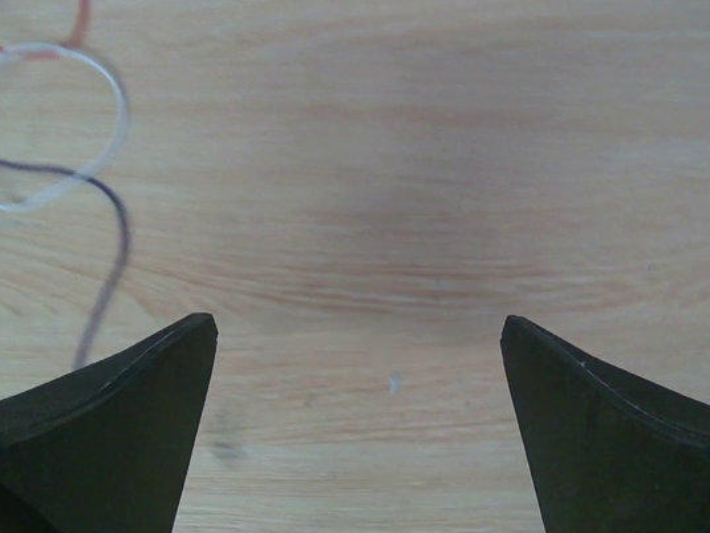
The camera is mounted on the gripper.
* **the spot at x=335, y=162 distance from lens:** 9.3 in
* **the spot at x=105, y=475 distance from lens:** 3.5 in
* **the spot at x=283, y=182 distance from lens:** 9.2 in
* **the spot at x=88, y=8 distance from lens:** 9.9 in
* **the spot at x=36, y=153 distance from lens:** 9.4 in
